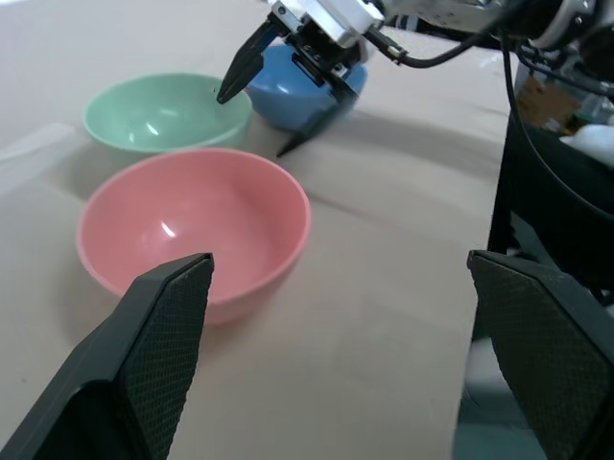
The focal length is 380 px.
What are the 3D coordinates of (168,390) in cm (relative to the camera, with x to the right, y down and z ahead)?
(-2.6, 3.0, 7.1)

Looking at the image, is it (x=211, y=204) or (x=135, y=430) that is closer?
(x=135, y=430)

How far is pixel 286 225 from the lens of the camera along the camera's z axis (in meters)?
0.264

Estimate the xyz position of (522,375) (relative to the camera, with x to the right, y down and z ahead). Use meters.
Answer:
(0.045, 0.030, 0.079)

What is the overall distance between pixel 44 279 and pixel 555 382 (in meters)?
0.288

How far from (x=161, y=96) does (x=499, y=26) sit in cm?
31.4

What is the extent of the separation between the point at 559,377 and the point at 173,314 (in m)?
0.074

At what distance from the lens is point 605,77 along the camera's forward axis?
0.990 feet

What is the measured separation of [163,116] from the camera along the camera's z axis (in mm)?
383

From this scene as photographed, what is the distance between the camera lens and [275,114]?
0.373 m

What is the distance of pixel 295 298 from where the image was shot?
25.3 centimetres

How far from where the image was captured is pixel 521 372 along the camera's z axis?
0.079 metres

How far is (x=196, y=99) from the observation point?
0.381m

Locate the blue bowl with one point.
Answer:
[304,84]

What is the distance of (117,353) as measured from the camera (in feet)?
0.196

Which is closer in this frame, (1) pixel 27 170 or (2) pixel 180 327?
(2) pixel 180 327

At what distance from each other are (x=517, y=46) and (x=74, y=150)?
42.1cm

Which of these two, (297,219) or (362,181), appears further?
(362,181)
